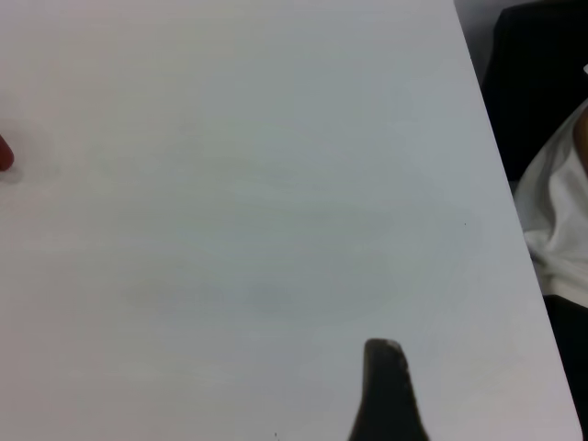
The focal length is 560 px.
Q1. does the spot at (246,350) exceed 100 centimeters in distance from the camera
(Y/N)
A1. N

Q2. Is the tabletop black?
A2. No, it's white.

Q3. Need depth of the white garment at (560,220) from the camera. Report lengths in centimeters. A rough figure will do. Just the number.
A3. 72

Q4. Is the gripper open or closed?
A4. Can't tell; only one dark finger-like part shows.

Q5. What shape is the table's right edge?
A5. The table's right edge is a straight line running diagonally.

